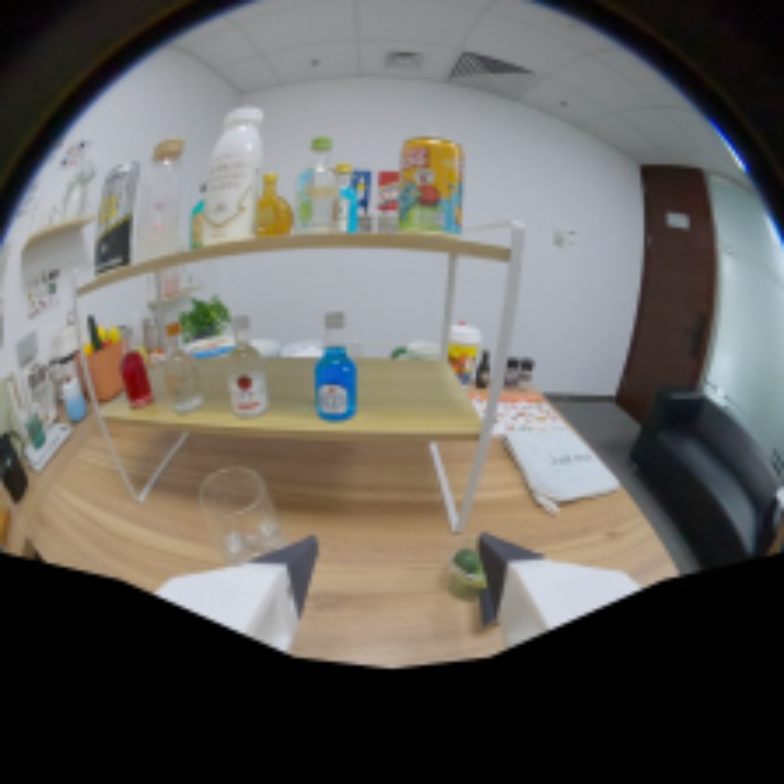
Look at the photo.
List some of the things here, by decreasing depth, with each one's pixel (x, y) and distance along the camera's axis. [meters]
green potted plant: [204, 320]; 1.286 m
two-tier wooden rack: [404, 400]; 0.335 m
small yellow bottle: [271, 211]; 0.293 m
clear glass bottle: [344, 190]; 0.285 m
blue liquid bottle: [334, 372]; 0.268 m
clear drinking glass: [236, 505]; 0.264 m
clear glass bottle: [246, 376]; 0.263 m
clear glass bottle: [180, 369]; 0.259 m
clear glass bottle: [316, 190]; 0.200 m
yellow beverage can: [432, 173]; 0.191 m
white milk bottle: [236, 162]; 0.175 m

